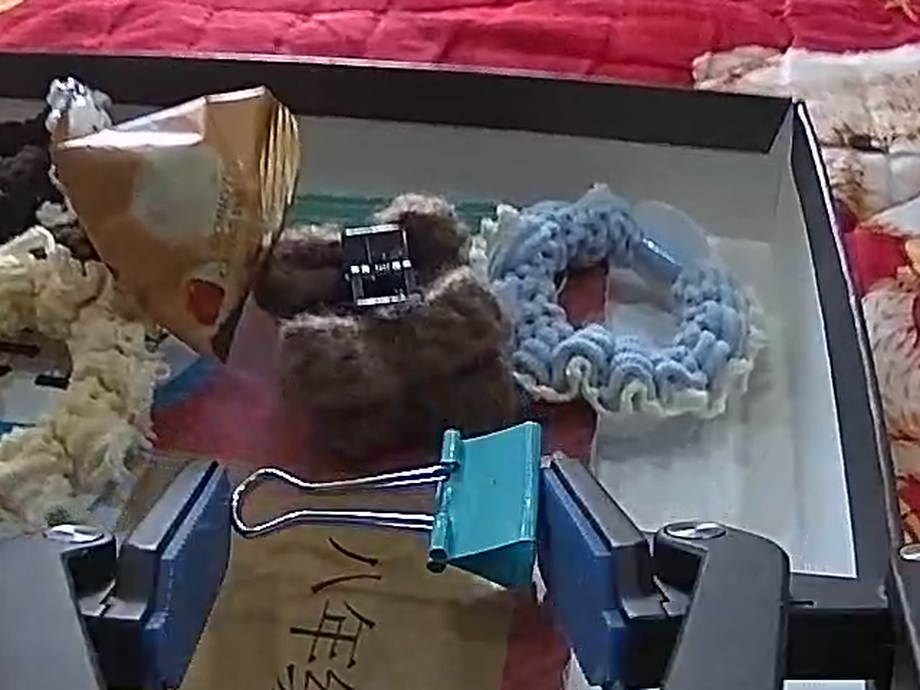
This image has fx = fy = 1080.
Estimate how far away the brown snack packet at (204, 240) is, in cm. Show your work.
Actual size ~ 4.6 cm
Opposite edges: (164, 110), (232, 330)
Size in the image = sqrt((232 - 164)**2 + (330 - 110)**2) = 230 px
Depth = focal length * actual size / size in the image = 1080 * 4.6 / 230 = 21.6 cm
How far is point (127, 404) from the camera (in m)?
0.196
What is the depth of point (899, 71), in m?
0.335
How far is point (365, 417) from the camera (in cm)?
19.2
